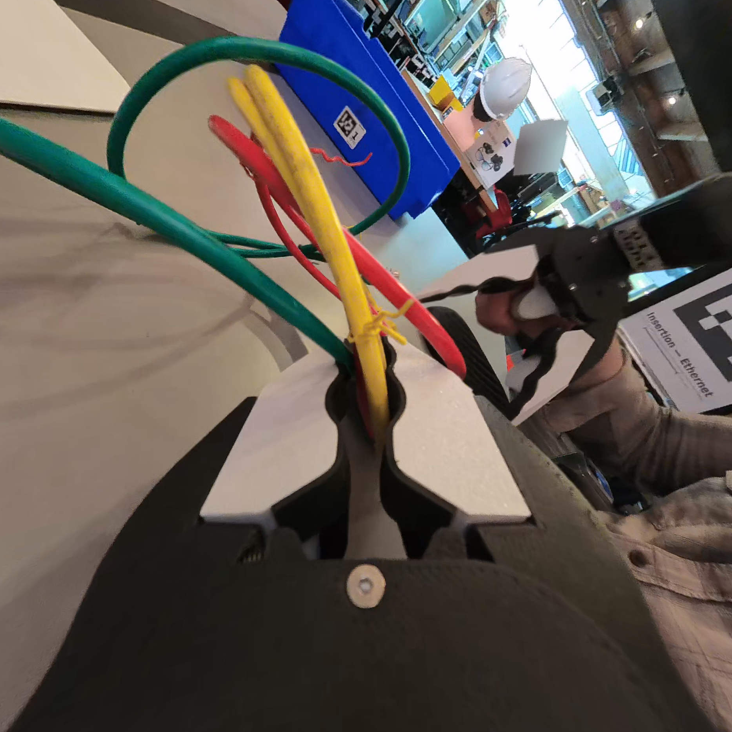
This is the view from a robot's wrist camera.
<question>Tell me the distance between the camera and the beige desk at (x=71, y=315). A rough figure will do.</question>
<answer>14 centimeters.</answer>
<question>Tell me the distance between the camera and the blue bin at (x=396, y=95). A rough figure will do.</question>
<answer>39 centimeters.</answer>
<question>Tell me the distance between the camera and the spot at (x=425, y=256). A rough figure will do.</question>
<answer>53 centimeters.</answer>
<question>Tell me the distance between the camera and the spot at (x=133, y=131). A rough figure will do.</question>
<answer>21 centimeters.</answer>
